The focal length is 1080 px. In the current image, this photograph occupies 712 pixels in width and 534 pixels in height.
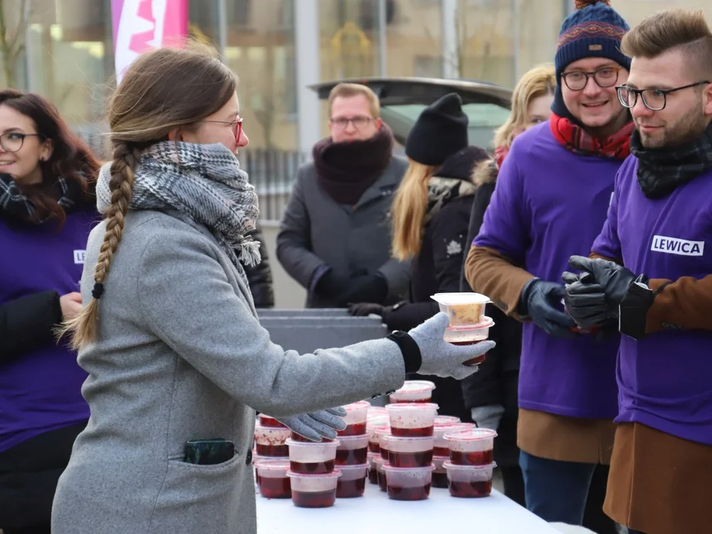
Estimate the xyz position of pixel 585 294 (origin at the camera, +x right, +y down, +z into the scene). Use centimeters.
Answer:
(65, 8, 305)

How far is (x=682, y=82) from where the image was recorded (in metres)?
2.96

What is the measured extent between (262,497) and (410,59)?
14.0 meters

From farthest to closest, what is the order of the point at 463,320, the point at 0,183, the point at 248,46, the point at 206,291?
the point at 248,46
the point at 0,183
the point at 463,320
the point at 206,291

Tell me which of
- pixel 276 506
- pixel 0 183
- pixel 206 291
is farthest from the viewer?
pixel 0 183

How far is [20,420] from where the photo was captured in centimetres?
379

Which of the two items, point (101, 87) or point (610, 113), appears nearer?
point (101, 87)

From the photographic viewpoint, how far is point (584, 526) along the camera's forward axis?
414cm

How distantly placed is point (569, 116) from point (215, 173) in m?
1.71

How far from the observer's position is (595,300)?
3.04 m

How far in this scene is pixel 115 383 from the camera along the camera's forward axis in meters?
2.30

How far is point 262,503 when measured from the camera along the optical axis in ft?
10.9

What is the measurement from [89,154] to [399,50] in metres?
13.0

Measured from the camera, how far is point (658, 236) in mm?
2971

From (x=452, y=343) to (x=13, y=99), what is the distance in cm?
232

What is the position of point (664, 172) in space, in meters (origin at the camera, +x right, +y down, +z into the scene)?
(0.85, -0.26, 2.96)

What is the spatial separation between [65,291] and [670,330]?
2.16 m

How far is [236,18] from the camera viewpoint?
16.7 meters

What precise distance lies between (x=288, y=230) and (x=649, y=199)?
3.30m

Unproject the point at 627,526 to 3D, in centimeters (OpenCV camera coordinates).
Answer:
(77, 73, 305)

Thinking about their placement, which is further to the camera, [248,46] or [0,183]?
[248,46]

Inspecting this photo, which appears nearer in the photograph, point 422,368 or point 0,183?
point 422,368

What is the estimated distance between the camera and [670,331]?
297cm
